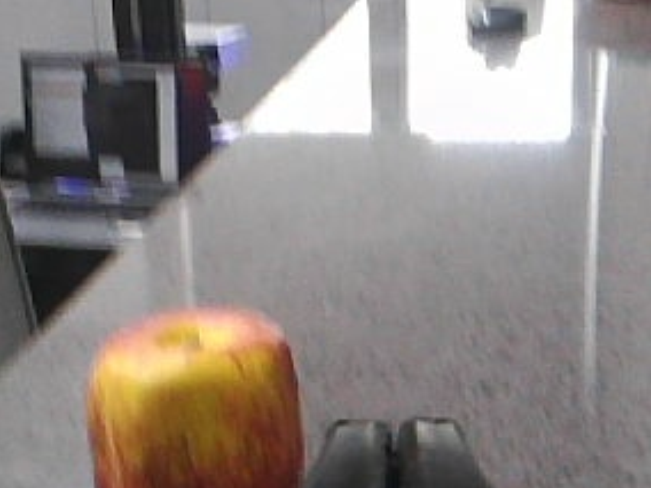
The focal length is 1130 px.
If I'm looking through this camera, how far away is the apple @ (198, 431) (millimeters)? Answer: I'd say 333 mm.
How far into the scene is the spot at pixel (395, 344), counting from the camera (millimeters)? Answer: About 513 mm from the camera.
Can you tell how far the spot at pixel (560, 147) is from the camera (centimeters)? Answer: Its depth is about 84.8 cm.
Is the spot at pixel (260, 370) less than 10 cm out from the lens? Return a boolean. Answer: false
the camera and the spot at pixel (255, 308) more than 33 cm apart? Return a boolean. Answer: true
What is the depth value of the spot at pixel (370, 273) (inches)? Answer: 23.8 in.
